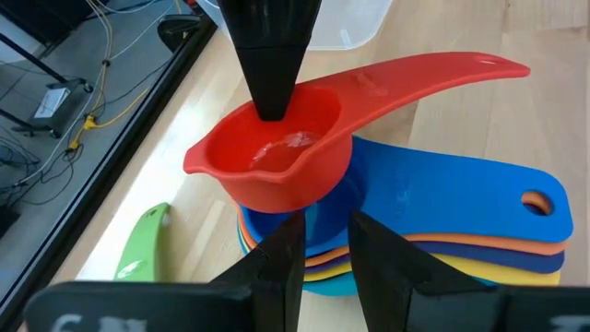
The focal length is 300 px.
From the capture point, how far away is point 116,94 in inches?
103.03

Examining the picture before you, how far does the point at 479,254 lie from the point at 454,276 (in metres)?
0.072

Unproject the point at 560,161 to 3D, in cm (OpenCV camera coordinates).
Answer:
(14.4, -0.4, 16.2)

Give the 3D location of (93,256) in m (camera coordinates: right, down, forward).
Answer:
(-0.192, 0.082, 0.278)

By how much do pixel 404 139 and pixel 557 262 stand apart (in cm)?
11.3

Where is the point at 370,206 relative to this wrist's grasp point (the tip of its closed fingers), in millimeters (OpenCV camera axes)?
(21, -3, 20)

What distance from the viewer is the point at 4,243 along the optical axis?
2.070 metres

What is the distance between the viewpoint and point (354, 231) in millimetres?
94

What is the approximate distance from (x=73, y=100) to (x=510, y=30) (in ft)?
11.970

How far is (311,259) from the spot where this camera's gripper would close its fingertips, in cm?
3.1

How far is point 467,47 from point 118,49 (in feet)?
12.504

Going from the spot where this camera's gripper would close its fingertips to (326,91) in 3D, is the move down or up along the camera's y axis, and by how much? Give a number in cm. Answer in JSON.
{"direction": "up", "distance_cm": 5.0}

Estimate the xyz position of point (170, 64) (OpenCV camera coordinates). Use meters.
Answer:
(-0.165, -0.136, 0.383)

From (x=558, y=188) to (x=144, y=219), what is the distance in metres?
0.279

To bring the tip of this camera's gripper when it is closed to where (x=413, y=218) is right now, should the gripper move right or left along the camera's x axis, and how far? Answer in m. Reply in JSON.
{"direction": "right", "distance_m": 0.038}

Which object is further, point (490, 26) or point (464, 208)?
point (490, 26)

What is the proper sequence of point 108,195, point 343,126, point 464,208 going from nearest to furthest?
point 343,126 → point 464,208 → point 108,195

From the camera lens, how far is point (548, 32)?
0.669ft

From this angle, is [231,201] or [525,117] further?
[231,201]

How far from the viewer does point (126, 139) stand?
33.7 cm

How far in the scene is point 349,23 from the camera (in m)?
0.260

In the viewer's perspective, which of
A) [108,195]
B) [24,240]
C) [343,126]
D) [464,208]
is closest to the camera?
[343,126]

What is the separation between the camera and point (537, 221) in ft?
0.379

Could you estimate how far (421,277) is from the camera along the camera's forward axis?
0.199 feet

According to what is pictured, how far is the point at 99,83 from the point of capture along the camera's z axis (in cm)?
291.7

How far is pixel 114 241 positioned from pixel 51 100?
11.221ft
